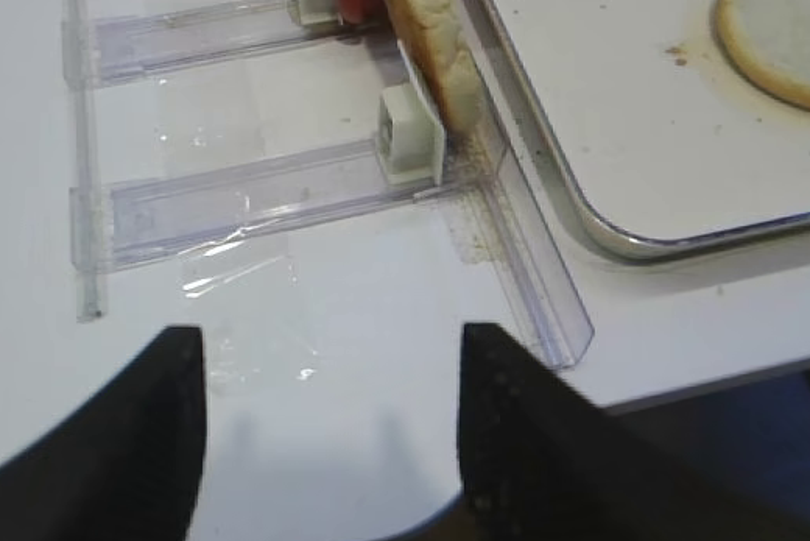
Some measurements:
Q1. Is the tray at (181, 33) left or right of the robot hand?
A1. Left

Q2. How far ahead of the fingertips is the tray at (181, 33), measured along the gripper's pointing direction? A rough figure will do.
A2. Around 28 cm

